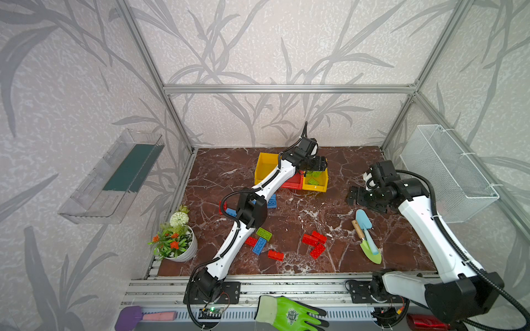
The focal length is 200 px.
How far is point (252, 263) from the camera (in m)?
0.819
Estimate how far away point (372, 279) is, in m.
0.678
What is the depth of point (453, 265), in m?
0.401
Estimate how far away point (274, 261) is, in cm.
82.2
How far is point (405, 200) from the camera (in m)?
0.499
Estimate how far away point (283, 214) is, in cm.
95.9
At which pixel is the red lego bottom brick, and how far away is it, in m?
(272, 254), 0.814 m
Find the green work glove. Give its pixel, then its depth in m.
(284, 314), 0.700 m
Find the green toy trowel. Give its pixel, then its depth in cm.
(364, 244), 85.9 cm
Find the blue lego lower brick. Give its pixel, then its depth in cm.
(259, 246), 84.5 cm
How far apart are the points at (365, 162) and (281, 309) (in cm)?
85.0
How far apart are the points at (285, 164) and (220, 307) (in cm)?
56.2
